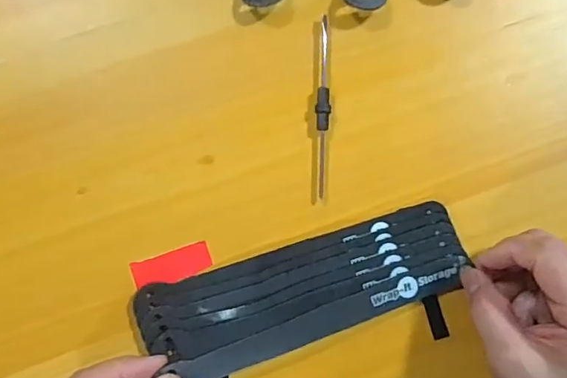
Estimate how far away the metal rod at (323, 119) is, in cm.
31.4
